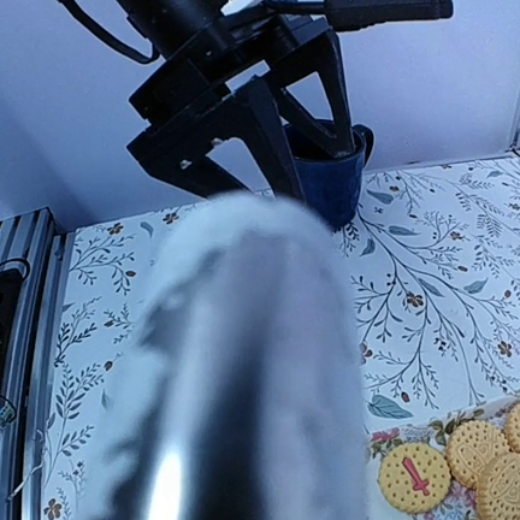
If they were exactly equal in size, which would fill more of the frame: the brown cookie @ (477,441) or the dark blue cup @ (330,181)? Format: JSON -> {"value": "the brown cookie"}
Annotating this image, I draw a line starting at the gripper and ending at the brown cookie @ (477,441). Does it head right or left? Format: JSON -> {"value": "right"}
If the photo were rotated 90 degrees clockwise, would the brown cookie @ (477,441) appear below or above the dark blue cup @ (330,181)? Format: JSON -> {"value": "below"}
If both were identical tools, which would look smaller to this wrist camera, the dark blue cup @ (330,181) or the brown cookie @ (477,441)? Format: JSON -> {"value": "the dark blue cup"}
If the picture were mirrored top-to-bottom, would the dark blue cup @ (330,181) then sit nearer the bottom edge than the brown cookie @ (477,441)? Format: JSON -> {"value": "yes"}
